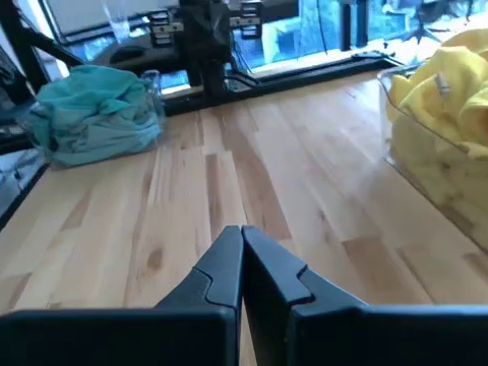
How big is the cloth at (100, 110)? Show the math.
Real size: about 23.4 cm
Edge pixels: (25, 126), (153, 99)
Size in the image = sqrt((153 - 25)^2 + (126 - 99)^2) = 131 px
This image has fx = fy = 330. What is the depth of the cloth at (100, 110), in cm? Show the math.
Depth = focal length * real size / size in the image = 330 * 23.4 / 131 = 58.9 cm
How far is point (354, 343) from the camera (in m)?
0.038
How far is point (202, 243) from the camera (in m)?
0.376
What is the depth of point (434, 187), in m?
0.343
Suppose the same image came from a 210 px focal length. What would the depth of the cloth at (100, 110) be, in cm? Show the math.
Depth = focal length * real size / size in the image = 210 * 23.4 / 131 = 37.5 cm
